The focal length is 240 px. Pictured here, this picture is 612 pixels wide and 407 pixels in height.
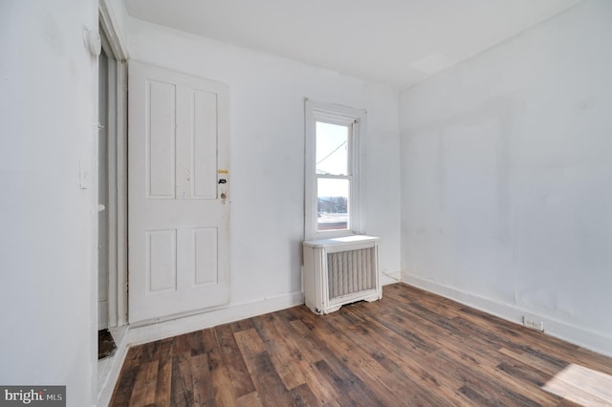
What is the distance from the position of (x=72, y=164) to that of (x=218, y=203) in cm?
130

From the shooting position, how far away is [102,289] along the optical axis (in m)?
2.01

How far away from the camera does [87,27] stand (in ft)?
4.01

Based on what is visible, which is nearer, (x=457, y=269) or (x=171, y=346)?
(x=171, y=346)

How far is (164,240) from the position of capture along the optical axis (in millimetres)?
2129

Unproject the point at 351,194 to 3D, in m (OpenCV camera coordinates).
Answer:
(0.61, -0.12, 3.30)

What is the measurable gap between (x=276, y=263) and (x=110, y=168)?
1.74 m

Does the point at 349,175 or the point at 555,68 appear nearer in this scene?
the point at 555,68

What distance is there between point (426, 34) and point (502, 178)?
5.27 ft

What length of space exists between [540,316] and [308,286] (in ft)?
7.04

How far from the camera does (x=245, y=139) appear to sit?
8.27 feet

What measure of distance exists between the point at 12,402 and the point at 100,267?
160 cm

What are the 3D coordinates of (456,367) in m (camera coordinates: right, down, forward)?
(1.06, 1.16, 1.72)

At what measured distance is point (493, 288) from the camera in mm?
2543

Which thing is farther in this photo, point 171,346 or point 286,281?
point 286,281

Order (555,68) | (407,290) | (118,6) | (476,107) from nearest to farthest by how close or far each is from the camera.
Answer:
(118,6) → (555,68) → (476,107) → (407,290)

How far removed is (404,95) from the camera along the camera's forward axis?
3.53 meters

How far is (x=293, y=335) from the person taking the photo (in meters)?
2.15

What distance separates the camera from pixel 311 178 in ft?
9.43

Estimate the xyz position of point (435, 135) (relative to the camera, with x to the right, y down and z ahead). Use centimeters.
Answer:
(165, -87, 312)

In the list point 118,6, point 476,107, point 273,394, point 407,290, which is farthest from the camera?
point 407,290

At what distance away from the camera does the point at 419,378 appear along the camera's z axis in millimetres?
1617

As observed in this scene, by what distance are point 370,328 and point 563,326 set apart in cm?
159
